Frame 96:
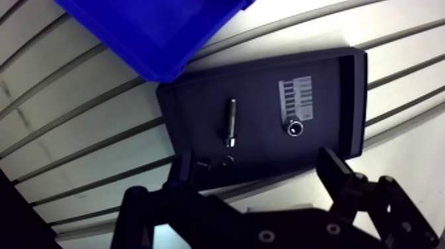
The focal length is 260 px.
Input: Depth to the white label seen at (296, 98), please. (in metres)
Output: 0.256
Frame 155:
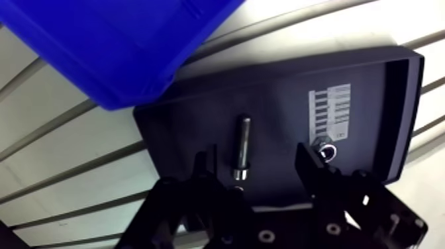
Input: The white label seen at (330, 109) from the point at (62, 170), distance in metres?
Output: 0.242
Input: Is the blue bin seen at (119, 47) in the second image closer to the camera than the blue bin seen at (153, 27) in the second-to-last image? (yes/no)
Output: Yes.
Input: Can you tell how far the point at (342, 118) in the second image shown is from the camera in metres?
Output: 0.184
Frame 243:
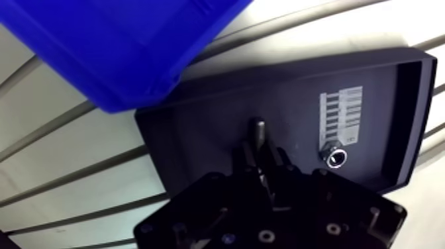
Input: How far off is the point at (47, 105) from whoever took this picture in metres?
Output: 0.165
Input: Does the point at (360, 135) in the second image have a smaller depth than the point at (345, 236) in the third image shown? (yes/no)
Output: No.
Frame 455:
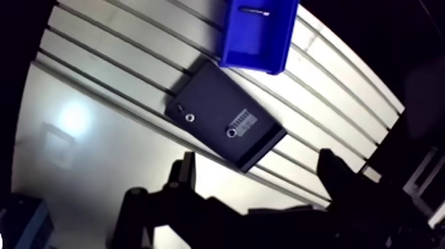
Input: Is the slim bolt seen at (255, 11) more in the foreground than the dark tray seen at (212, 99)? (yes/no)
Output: Yes.
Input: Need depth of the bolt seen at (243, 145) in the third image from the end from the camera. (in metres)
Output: 0.184
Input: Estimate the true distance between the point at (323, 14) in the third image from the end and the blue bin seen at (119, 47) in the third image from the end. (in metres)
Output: 0.137
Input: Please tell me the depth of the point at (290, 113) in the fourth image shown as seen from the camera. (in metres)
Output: 0.502
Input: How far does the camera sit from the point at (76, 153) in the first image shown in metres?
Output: 0.299
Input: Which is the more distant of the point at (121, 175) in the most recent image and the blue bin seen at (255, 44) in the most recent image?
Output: point at (121, 175) in the most recent image
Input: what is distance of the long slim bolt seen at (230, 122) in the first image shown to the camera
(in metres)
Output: 0.258
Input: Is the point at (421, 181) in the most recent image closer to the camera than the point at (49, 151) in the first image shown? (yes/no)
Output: No.
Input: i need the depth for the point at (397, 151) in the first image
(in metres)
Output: 0.288
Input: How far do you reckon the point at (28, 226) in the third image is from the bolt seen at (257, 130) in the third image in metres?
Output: 0.303
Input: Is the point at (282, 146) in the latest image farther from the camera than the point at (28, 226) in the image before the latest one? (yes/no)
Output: Yes.
